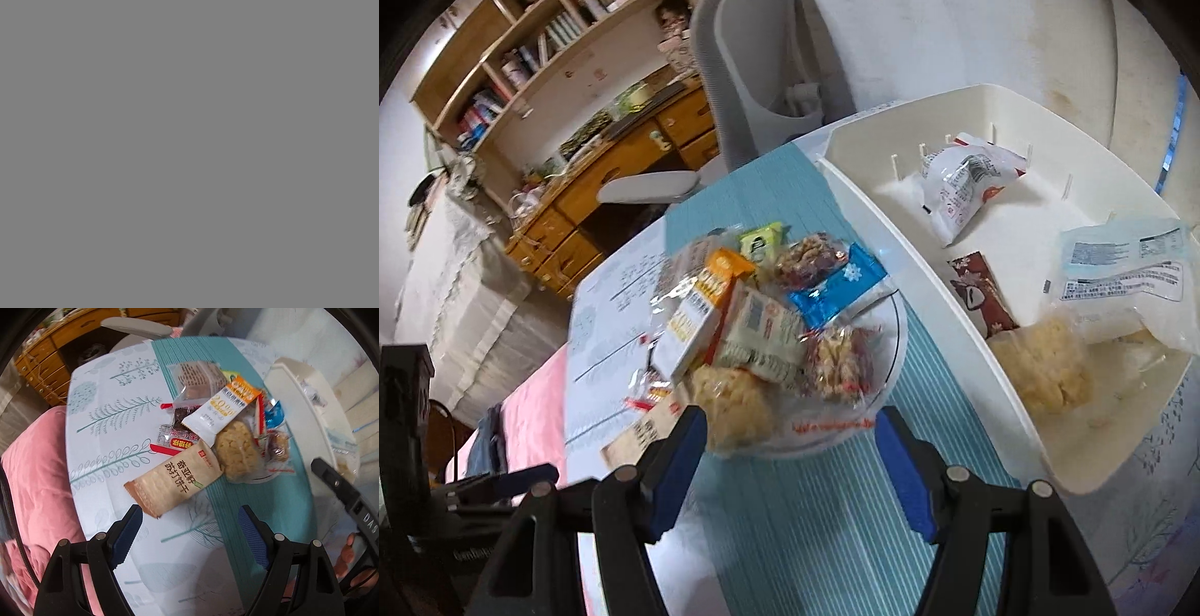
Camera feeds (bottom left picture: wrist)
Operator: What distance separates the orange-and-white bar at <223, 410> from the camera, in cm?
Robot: Roughly 19 centimetres
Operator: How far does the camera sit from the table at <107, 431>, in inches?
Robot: Roughly 8 inches
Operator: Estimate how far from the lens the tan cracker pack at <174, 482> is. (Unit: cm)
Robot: Roughly 19 centimetres
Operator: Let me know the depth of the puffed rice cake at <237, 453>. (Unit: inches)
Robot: Roughly 8 inches
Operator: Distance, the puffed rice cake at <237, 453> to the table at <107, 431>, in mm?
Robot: Roughly 207 millimetres
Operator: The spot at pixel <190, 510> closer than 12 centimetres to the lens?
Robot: No
